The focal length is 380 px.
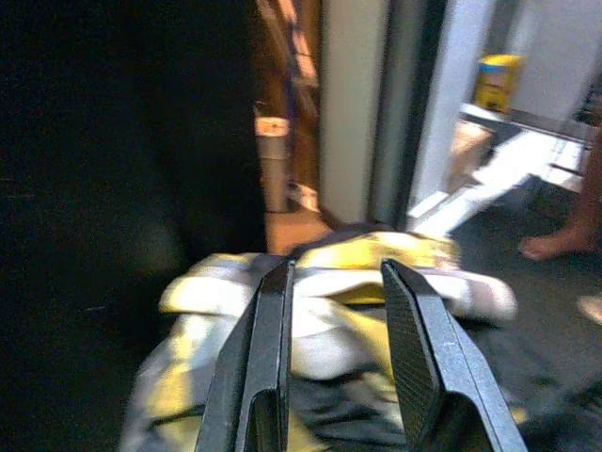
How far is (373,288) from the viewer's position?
1.062ft

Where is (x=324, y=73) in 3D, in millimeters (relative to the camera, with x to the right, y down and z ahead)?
(72, -425, 1092)

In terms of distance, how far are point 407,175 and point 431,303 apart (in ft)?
3.664

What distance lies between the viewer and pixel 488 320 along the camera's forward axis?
13.76 inches

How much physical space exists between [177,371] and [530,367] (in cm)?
30.5

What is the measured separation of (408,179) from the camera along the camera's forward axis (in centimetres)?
115.8

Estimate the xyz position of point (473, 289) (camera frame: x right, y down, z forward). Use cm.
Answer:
(16.0, 6.1, 35.1)

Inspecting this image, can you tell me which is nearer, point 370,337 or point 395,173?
point 370,337

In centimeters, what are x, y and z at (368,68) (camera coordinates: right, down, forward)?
(17.1, -38.1, 94.2)

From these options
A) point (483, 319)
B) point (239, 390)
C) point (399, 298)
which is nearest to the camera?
point (239, 390)

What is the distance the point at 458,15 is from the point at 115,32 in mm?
930

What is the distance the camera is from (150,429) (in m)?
0.319

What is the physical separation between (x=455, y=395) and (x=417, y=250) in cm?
34.1

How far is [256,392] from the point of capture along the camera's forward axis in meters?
0.068

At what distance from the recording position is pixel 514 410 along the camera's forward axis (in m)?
0.272

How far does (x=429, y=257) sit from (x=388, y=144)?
72.3cm

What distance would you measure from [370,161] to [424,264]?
69.1cm

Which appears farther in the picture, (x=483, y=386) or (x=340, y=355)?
(x=340, y=355)

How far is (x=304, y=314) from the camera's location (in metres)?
0.300

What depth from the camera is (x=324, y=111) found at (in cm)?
114.4

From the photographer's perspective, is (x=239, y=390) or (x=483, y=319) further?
(x=483, y=319)

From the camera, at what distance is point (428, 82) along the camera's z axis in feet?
3.255

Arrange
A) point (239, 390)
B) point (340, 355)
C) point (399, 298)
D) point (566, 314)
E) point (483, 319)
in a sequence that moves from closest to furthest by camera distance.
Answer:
point (239, 390) < point (399, 298) < point (340, 355) < point (483, 319) < point (566, 314)
